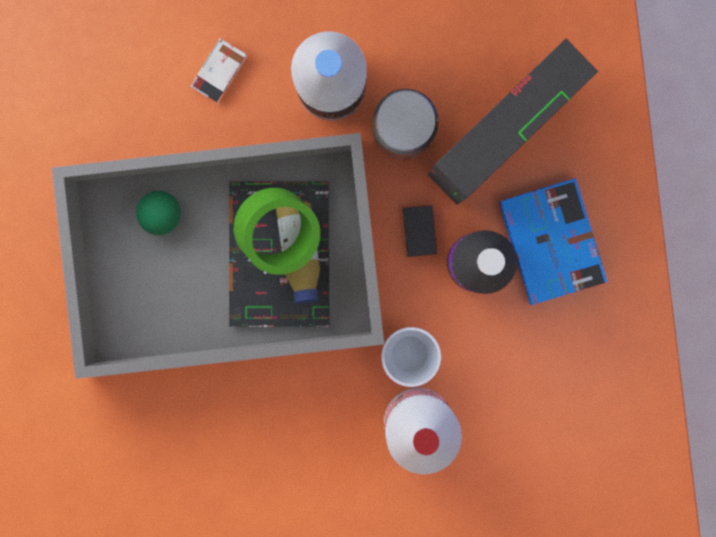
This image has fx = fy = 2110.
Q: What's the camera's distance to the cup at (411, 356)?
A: 2.69m
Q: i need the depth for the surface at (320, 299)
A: 2.68m
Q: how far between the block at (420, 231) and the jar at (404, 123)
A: 0.18m
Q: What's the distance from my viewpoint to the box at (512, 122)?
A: 2.42m
